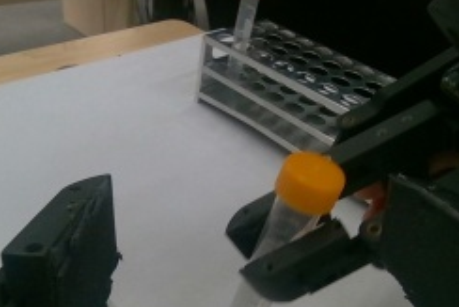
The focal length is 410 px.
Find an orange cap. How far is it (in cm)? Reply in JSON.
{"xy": [311, 181], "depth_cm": 12.8}
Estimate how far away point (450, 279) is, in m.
0.08
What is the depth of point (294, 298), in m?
0.15
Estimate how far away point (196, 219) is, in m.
0.31
